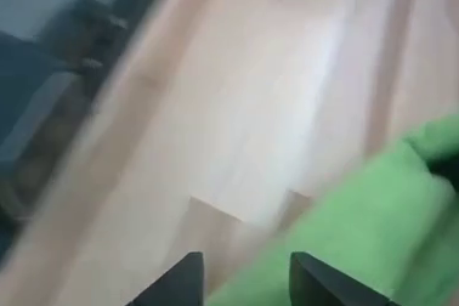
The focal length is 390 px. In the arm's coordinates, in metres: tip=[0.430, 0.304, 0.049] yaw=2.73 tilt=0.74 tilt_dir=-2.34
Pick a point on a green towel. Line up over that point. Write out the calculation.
Green towel: pixel (390, 221)
Where the gripper would land: (189, 286)
Offset right in the image: about 0.088 m
Offset up in the image: about 0.029 m
Image right, in the arm's axes = (cos(yaw), sin(yaw)) = (cos(2.73), sin(2.73)) = (-0.916, 0.400)
Image up, in the arm's axes = (-sin(yaw), cos(yaw)) = (-0.400, -0.916)
Move = offset right * image right + offset up * image up = 0.088 * (-0.916, 0.400) + 0.029 * (-0.400, -0.916) = (-0.092, 0.009) m
Target = tip + move = (0.430, 0.304) + (-0.092, 0.009) = (0.338, 0.313) m
Length of the move = sqrt((-0.092)^2 + 0.009^2) = 0.092 m
Already lined up (within 0.02 m)? 0.092 >= 0.02, so no
